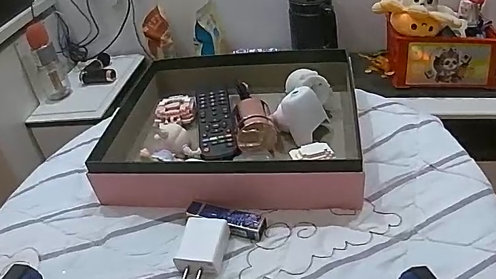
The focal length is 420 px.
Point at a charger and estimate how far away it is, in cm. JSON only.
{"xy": [200, 254], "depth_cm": 35.6}
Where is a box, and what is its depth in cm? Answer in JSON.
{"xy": [283, 184], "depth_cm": 38.3}
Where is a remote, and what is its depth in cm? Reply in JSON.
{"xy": [211, 104], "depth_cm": 53.7}
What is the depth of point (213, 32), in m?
1.26
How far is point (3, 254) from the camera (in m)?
0.41
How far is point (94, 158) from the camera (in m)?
0.44
